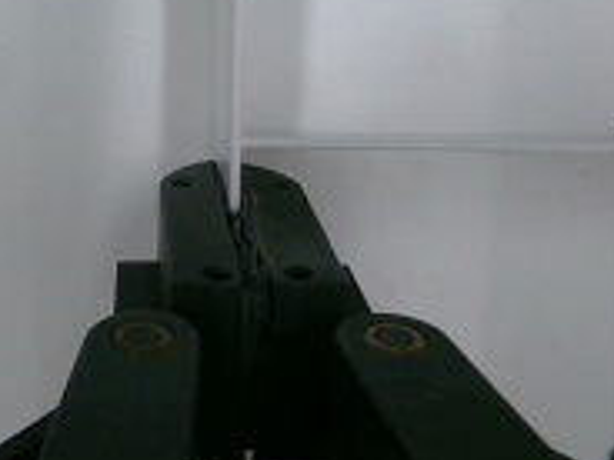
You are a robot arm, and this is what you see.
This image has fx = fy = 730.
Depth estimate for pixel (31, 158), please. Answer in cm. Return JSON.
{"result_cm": 16.6}
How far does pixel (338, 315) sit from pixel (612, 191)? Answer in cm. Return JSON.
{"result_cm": 12.7}
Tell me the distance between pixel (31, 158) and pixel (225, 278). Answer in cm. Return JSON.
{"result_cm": 9.9}
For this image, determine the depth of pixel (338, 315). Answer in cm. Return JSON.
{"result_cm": 8.6}
